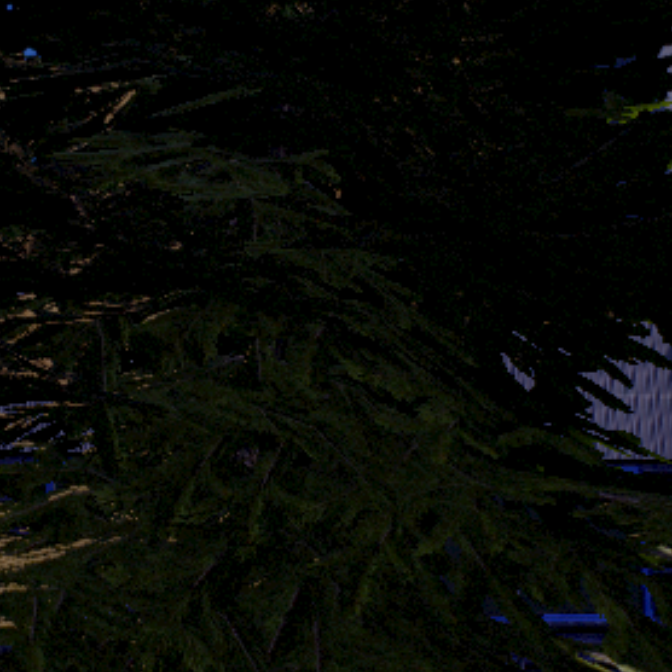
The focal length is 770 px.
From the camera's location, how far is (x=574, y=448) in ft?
9.96

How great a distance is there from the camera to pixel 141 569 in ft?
10.1

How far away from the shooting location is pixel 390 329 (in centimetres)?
405

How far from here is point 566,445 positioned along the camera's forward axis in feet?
10.0

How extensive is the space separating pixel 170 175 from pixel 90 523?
71.8 inches

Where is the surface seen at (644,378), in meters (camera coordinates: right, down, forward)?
(3.09, 0.43, 9.13)

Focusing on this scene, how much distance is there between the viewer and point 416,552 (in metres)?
2.81

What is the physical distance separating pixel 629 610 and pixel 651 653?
23cm

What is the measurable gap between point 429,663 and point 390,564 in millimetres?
532

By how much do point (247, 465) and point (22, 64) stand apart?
2597mm

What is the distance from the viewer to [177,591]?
307cm

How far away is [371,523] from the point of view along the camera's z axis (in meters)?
3.03

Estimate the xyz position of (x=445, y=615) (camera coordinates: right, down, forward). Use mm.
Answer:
(395, 1120, 3324)

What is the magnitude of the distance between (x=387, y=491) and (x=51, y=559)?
5.05 feet

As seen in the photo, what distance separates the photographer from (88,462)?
163 inches

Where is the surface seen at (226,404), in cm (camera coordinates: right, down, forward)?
(-51, 30, 339)

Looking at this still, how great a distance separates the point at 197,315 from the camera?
12.9ft
